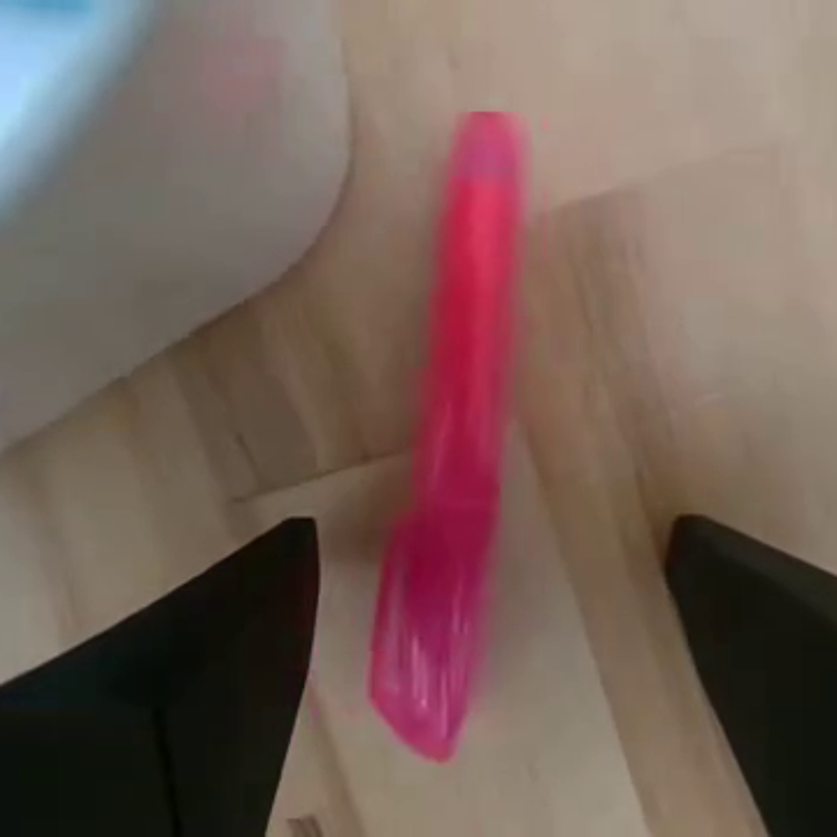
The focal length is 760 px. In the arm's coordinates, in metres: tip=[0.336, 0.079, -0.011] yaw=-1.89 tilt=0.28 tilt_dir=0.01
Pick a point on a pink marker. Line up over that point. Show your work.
Pink marker: at (454, 419)
Going straight down, the gripper lands at: (505, 556)
Offset right in the picture: about -0.007 m
Offset up in the picture: about 0.021 m
Picture right, in the arm's axes = (cos(yaw), sin(yaw)) = (cos(-1.89), sin(-1.89)) = (-0.314, -0.949)
Picture up, in the arm's axes = (-sin(yaw), cos(yaw)) = (0.949, -0.314)
Move = offset right * picture right + offset up * picture up = -0.007 * (-0.314, -0.949) + 0.021 * (0.949, -0.314) = (0.022, 0.000) m
New position = tip + move = (0.336, 0.079) + (0.022, 0.000) = (0.358, 0.079) m
Distance to move = sqrt(0.022^2 + 0.000^2) = 0.022 m
Lined up to begin with (within 0.02 m)? 0.022 >= 0.02, so no
